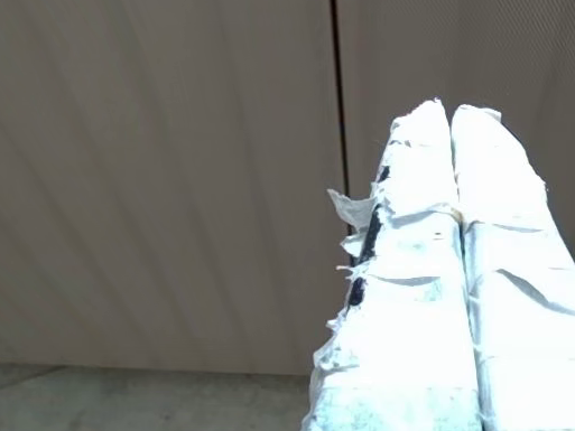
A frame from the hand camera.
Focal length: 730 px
Pick the farther one: the spot at x=161, y=212 or the spot at x=341, y=59. the spot at x=161, y=212
Tell me the distance from the camera to the spot at x=72, y=161. (Unit: cm) No need to be exact. 45cm
Which of the spot at x=336, y=105 and the spot at x=17, y=223 is the camera farther from? the spot at x=17, y=223
I'd like to know the distance between the spot at x=105, y=61 and the spot at x=161, y=212. (Unit: cm) No need to be exact. 14cm
Estimate the camera's range to the spot at x=105, y=61. (Unit: cm) No need to be exact. 37cm
